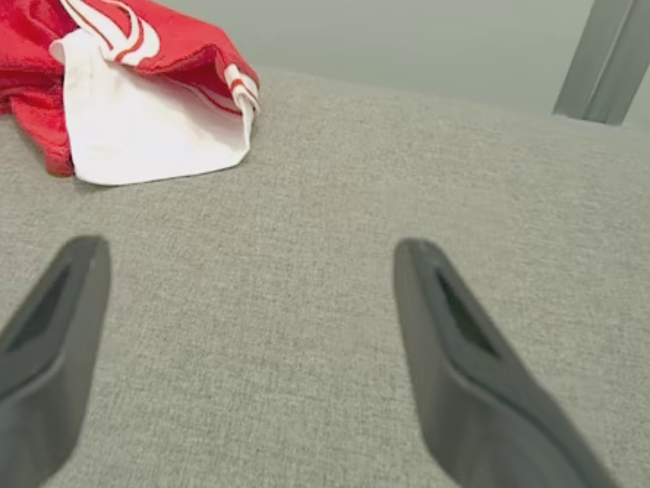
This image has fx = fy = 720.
the point at x=133, y=229 depth from viewpoint:
12.1 inches.
the point at x=625, y=433 ↔ the point at x=523, y=446 distance:
8.3 inches.
relative depth the point at x=292, y=235 wrt the point at x=523, y=446:
9.7 inches.
the point at x=188, y=88 minus the point at x=625, y=433 depth:
4.3 inches.
depth diff the point at x=501, y=120 - the point at x=82, y=482:
9.8 inches.
the point at x=82, y=482 ↔ the point at x=133, y=229 distance:
4.8 inches.
the point at x=501, y=120 distance from the point at x=292, y=235:
8.0 inches.
